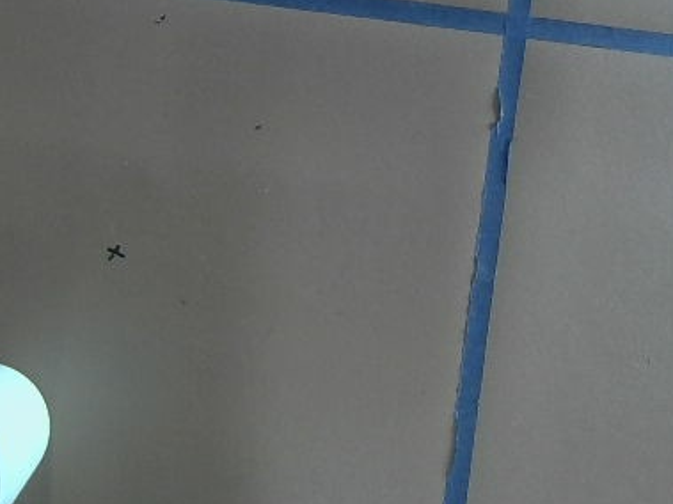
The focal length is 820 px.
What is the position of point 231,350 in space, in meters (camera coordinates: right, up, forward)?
(-0.047, -0.044, 0.369)

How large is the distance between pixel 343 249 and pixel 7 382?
0.500 ft

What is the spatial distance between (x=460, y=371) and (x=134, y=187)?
168mm

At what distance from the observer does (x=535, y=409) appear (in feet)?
1.224

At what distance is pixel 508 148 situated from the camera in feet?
1.211

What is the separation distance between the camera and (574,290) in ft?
1.220

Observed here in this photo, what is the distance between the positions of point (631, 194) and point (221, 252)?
18.7 centimetres

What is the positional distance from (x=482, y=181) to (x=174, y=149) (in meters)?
0.139

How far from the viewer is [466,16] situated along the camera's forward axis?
367 mm

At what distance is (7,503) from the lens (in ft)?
1.008

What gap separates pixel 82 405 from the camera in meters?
0.368

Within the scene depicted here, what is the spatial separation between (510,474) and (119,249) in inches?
7.97

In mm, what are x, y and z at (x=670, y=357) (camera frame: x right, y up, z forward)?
(151, -48, 374)

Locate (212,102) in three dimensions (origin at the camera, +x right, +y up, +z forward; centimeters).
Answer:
(-5.6, 6.7, 36.5)

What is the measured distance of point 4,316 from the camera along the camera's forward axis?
366mm

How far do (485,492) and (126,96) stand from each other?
240 mm

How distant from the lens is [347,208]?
36.8cm

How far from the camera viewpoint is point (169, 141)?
14.38 inches
